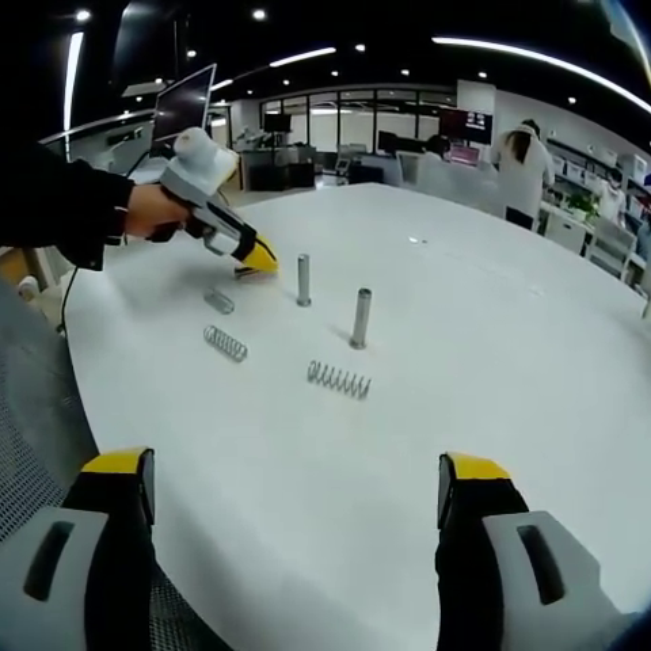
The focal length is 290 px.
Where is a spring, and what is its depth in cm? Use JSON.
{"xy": [341, 380], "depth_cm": 23.7}
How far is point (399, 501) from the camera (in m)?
0.15
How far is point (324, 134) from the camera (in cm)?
476.8
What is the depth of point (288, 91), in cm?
443.5
